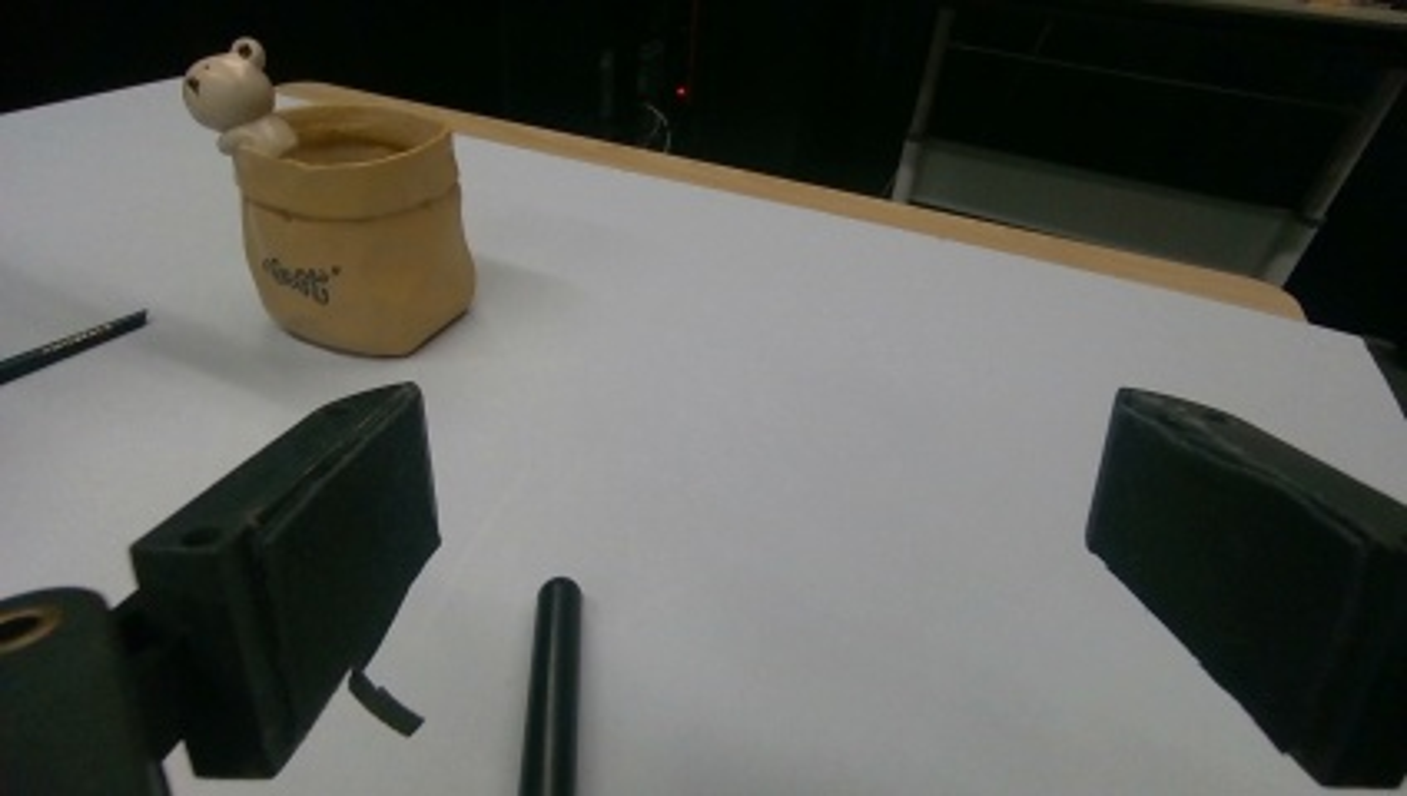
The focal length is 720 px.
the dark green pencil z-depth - 26.7 centimetres
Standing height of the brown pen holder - 7.6 centimetres
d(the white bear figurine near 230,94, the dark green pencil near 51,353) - 12.5 centimetres
